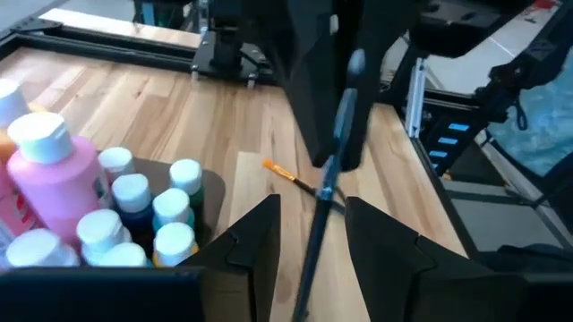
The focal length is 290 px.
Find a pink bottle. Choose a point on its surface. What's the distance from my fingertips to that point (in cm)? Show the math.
Where the fingertips would meet: pixel (315, 214), depth ≈ 11.0 cm
Pink bottle: pixel (55, 168), depth ≈ 18.8 cm
Forward = object depth − fingertip depth = 18.8 − 11.0 = 7.8 cm
Right of the fingertips ≈ -16.3 cm
Down from the fingertips ≈ -1.6 cm
Total distance = √(forward² + right² + down²) = √(7.8² + (-16.3)² + (-1.6)²) = 18.1 cm
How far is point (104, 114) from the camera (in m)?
0.440
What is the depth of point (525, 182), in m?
1.895
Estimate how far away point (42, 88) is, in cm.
45.4
